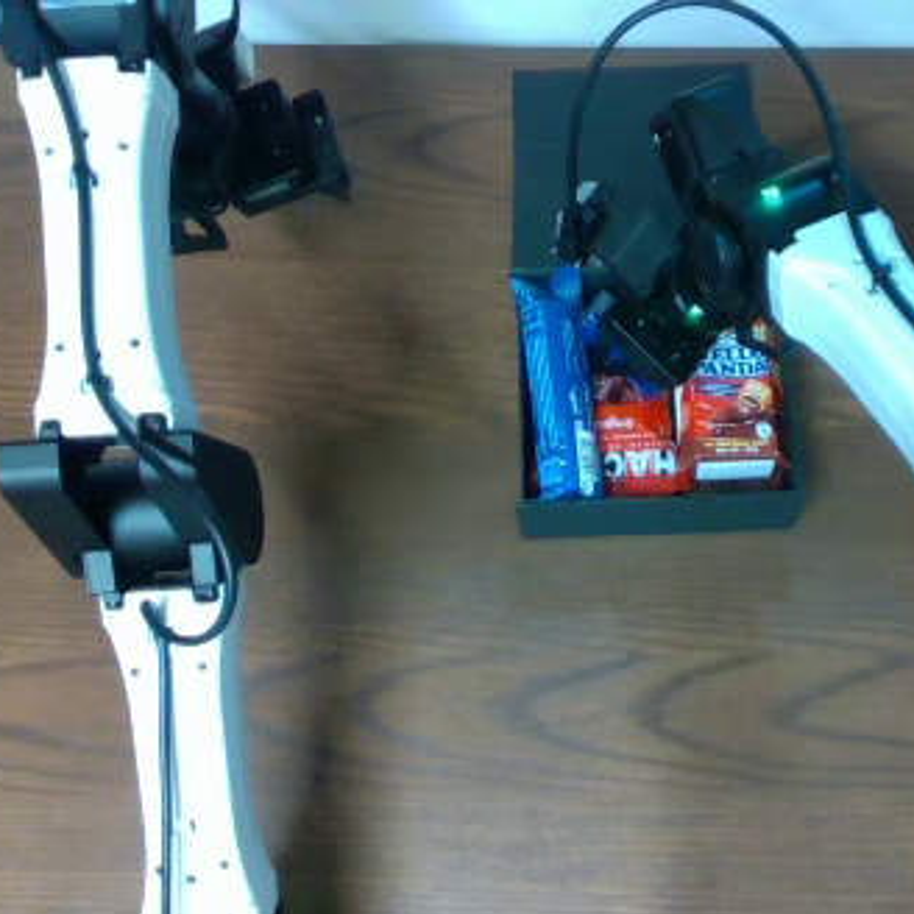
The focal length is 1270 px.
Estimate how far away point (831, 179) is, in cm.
66.0
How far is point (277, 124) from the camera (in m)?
0.774
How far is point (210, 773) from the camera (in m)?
0.665
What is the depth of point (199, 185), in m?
0.753
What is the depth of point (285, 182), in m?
0.768
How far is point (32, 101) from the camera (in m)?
0.595
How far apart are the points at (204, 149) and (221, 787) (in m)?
0.355
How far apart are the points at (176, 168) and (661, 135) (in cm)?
28.0
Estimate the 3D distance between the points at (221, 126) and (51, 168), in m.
0.148
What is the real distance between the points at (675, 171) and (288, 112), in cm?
24.0
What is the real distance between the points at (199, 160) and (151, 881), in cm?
40.0
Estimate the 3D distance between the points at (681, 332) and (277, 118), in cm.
28.0
